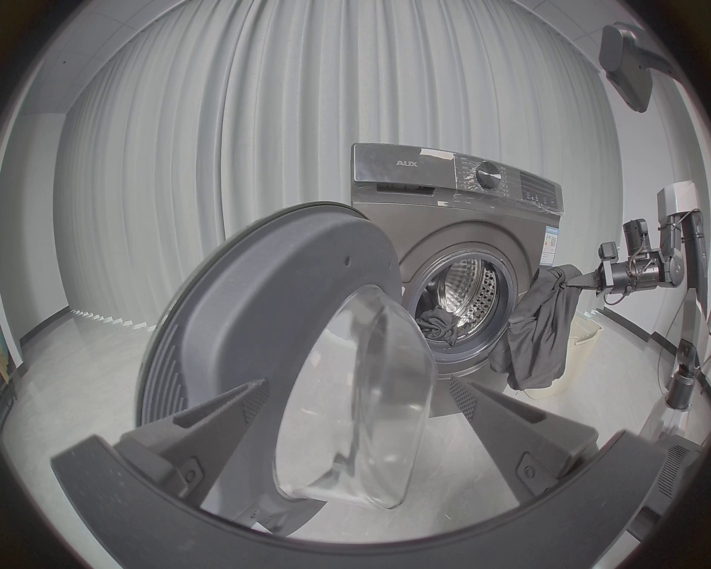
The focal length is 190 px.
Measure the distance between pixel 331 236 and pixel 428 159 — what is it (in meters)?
0.34

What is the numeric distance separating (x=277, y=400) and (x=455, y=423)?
779mm

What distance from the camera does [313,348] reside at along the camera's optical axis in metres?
0.14

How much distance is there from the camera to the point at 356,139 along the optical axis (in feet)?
2.52

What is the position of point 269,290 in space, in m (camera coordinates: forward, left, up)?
(0.095, 0.045, -0.004)

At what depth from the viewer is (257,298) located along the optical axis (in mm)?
89

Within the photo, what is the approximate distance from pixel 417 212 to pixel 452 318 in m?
0.44

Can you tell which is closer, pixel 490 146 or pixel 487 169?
pixel 487 169

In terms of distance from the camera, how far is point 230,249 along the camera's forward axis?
96 mm

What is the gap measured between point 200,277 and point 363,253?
14.2cm

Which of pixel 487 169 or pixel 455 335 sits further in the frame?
pixel 455 335

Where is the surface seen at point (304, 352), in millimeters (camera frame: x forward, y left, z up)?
(128, 35, -48)

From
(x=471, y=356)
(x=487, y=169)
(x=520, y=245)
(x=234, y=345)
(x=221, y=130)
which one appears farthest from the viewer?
(x=221, y=130)

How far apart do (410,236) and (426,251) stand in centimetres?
5.6

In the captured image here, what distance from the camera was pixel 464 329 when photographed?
0.59 meters

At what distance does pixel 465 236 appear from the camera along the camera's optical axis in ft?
1.31

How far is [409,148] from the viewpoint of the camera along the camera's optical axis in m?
0.33

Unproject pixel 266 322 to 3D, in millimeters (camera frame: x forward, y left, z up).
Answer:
(96, 47, -21)

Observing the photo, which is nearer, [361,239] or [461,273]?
[361,239]

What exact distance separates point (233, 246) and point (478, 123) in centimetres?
126.6

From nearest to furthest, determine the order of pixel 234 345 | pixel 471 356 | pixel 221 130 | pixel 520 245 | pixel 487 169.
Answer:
pixel 234 345
pixel 487 169
pixel 520 245
pixel 471 356
pixel 221 130

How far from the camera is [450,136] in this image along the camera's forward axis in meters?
0.76

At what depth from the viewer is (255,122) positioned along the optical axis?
2.273ft
